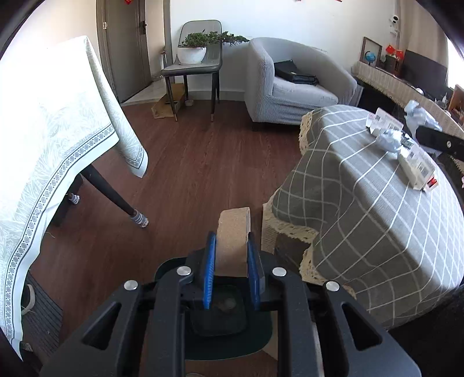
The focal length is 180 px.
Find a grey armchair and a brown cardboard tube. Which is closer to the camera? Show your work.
Grey armchair: pixel (293, 87), depth: about 90.2 cm
Brown cardboard tube: pixel (233, 235), depth: about 11.7 cm
Depths: 11.7 < 90.2
Closer: brown cardboard tube
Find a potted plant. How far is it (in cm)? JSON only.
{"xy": [193, 52], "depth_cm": 95.6}
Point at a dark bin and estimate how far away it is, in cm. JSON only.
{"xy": [229, 319], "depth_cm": 47.9}
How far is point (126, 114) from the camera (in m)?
1.460
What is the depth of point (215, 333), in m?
0.440
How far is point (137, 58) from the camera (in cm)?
164.2
